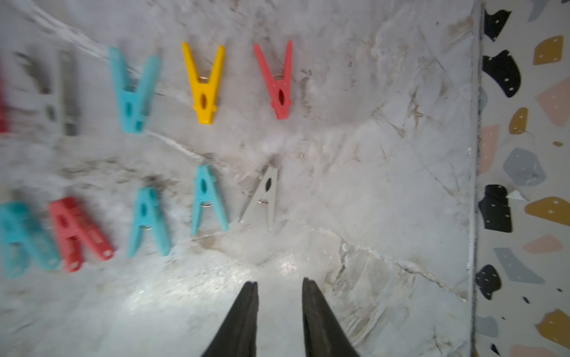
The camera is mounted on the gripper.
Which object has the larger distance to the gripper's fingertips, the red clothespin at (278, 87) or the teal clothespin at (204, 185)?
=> the red clothespin
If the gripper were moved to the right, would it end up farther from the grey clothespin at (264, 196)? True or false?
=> true
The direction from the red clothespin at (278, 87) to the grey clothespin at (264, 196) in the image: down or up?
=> down
